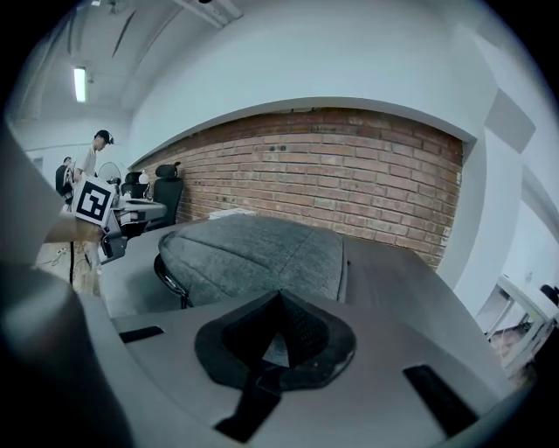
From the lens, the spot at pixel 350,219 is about 65 cm away.
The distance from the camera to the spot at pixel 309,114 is 60 cm.
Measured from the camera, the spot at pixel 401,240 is 55 cm away.
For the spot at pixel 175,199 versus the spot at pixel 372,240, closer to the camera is the spot at pixel 372,240.
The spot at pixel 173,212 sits 101 cm from the camera.
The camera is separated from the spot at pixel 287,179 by 74 cm.
